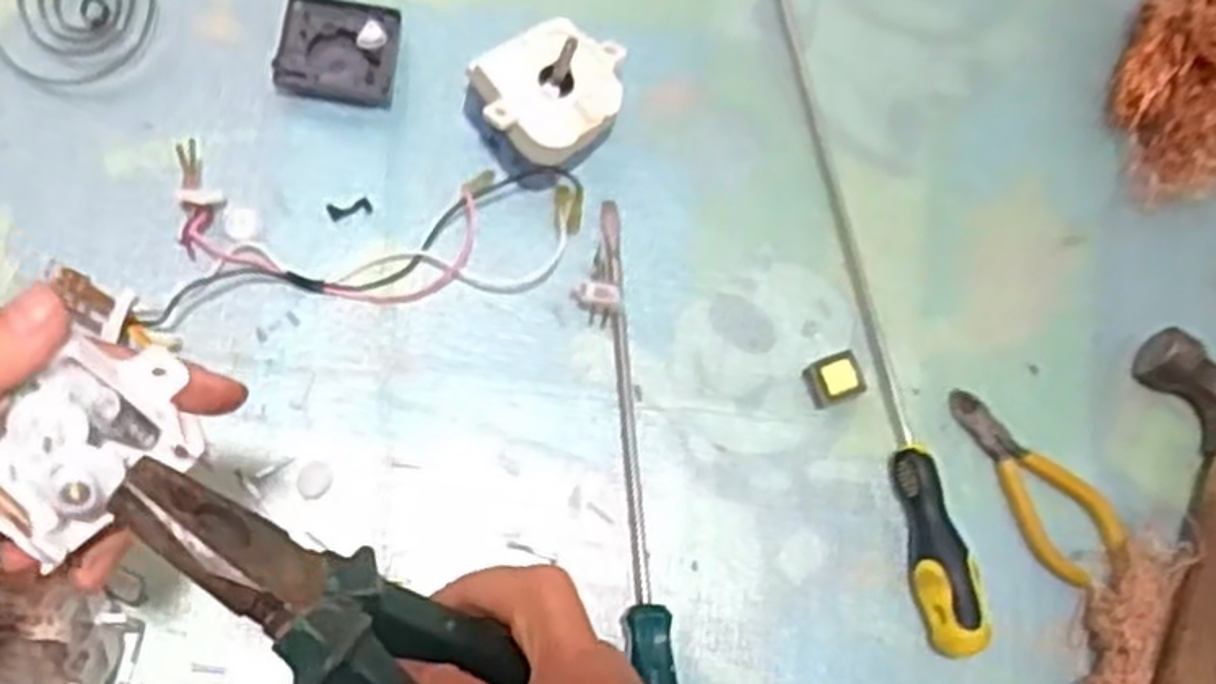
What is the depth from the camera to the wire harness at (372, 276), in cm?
51.5
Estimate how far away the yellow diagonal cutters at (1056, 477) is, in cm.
52.5
